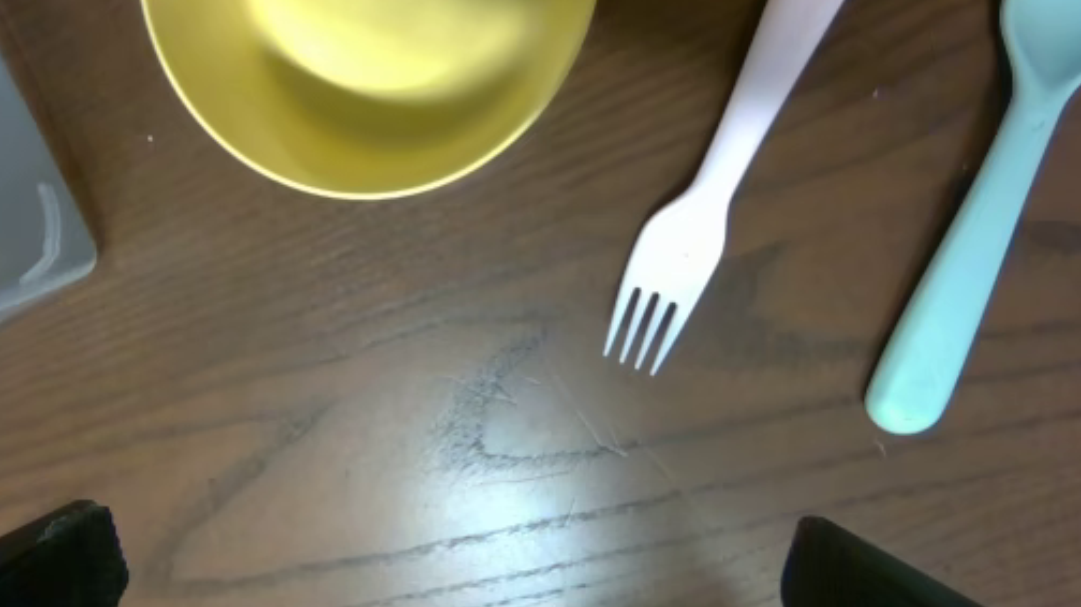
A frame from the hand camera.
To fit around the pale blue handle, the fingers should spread 1.8 cm.
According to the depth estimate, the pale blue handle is 21.2 cm from the camera.
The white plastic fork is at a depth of 21.6 cm.
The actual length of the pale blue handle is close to 10.2 cm.
